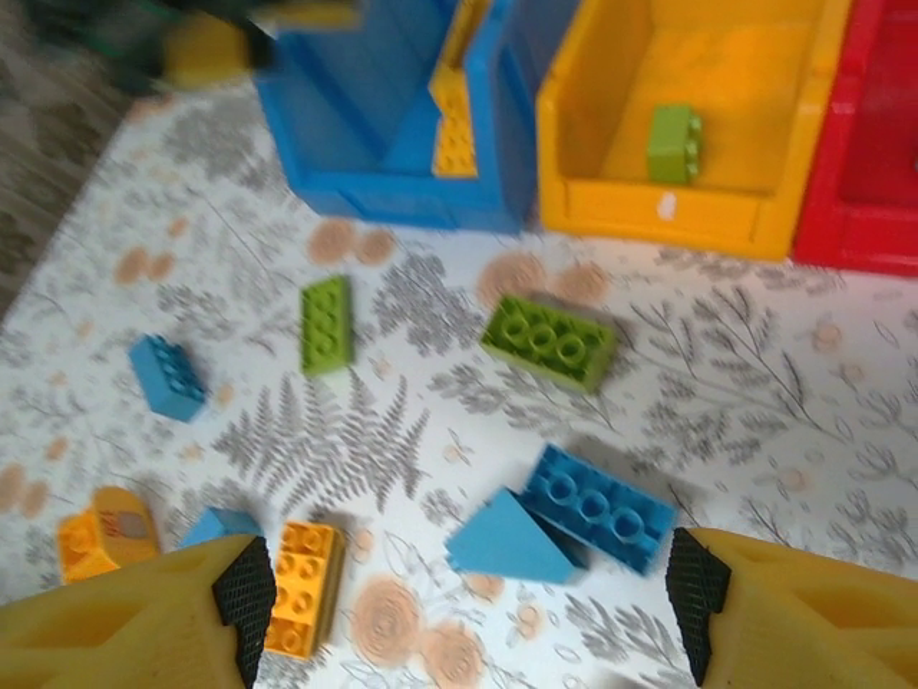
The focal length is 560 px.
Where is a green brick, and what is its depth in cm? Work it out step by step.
Location: (672, 141)
Endpoints: (649, 144), (700, 144)
Apparent size = 700 − 649 = 51 px
Actual size ≈ 2.6 cm
Depth = focal length × actual size / apparent size = 560 × 2.6 / 51 = 28.5 cm
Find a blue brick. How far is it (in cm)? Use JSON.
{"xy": [595, 505], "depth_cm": 24.6}
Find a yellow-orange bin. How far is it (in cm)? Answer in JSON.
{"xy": [660, 216], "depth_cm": 26.7}
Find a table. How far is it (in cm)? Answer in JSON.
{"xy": [746, 388], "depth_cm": 25.8}
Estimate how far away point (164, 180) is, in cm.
52.2
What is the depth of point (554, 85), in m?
0.269
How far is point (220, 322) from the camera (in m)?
0.415
